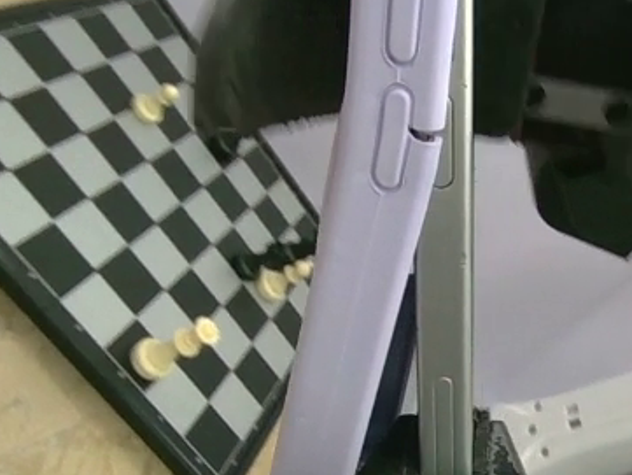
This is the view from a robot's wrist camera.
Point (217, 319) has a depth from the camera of 55.5 cm.
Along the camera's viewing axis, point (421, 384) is 10.3 cm out.
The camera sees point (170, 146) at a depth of 60.4 cm.
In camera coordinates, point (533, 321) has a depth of 77.5 cm.
